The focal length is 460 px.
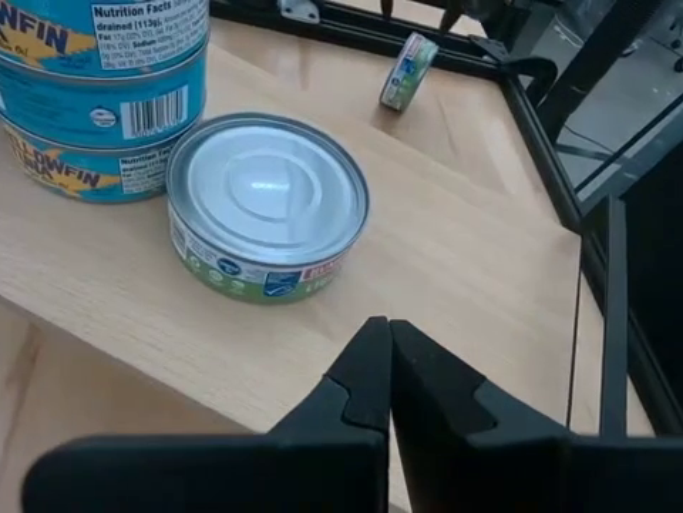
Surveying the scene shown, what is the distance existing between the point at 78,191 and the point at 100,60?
6.6cm

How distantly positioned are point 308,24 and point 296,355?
523 millimetres

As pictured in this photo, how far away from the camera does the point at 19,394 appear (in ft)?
0.914

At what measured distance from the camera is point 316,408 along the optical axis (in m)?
0.064

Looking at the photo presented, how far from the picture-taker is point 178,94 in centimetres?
17.8

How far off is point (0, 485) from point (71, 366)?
0.236 ft

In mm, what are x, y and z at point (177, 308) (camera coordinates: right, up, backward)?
(-66, -21, -184)

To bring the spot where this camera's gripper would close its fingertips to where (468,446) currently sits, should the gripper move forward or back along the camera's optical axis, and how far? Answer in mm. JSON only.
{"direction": "back", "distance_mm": 53}

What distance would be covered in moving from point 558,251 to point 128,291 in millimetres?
231

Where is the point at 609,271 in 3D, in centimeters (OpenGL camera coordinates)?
(13.3, -0.7, -22.3)

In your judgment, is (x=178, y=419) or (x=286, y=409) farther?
(x=178, y=419)

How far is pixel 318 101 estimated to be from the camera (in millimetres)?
286

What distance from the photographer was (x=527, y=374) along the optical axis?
21.1 centimetres

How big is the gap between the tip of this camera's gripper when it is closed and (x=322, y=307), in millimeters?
96

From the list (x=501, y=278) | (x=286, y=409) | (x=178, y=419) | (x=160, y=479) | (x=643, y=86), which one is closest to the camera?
(x=160, y=479)

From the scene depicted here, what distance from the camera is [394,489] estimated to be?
16.6cm

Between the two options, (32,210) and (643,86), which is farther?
(643,86)

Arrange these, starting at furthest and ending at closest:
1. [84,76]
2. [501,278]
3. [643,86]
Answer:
[643,86] > [501,278] > [84,76]

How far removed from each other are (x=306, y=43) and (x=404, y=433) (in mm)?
593

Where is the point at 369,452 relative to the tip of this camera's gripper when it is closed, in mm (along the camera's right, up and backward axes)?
(-10, 5, 75)

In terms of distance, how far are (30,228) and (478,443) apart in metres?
0.196

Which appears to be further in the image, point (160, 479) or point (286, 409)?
point (286, 409)

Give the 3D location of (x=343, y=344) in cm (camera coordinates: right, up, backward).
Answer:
(0.1, -3.7, -19.5)

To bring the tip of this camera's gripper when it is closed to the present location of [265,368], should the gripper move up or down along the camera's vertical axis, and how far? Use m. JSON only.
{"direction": "down", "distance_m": 0.024}

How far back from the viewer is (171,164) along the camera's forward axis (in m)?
0.184

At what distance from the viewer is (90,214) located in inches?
7.77

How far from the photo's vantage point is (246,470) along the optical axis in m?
0.034
